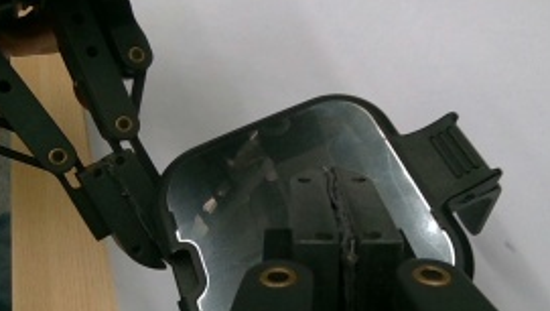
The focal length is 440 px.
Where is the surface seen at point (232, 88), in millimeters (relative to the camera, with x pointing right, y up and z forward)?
(-24, 39, 258)

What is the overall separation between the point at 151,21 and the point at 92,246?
0.152 m

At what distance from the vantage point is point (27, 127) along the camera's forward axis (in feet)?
0.413

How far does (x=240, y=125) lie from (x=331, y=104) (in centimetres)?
12.9

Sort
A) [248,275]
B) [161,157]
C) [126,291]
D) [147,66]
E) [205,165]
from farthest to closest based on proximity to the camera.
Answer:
[161,157] → [126,291] → [147,66] → [205,165] → [248,275]

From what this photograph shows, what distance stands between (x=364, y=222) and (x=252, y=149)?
4.5cm

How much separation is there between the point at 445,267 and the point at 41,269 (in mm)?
228

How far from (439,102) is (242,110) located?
0.106 m

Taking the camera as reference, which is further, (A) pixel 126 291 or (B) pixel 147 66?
(A) pixel 126 291

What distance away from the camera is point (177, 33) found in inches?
11.36

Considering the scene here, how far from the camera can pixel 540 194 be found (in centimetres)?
19.7

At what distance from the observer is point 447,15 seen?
0.260 metres

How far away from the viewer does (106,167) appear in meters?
0.134

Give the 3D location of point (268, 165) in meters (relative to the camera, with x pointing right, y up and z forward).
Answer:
(-0.001, -0.003, 0.113)

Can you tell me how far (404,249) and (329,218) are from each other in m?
0.015

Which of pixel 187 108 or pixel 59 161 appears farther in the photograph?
pixel 187 108

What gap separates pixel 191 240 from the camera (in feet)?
0.342

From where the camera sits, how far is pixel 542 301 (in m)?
0.174

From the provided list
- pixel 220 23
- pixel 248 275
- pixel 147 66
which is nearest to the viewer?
pixel 248 275

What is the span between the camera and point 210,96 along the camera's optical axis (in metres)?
0.258

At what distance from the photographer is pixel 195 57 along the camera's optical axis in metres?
0.275

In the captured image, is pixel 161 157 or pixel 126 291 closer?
pixel 126 291

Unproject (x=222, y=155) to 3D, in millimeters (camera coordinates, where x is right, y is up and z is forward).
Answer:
(-14, 0, 117)
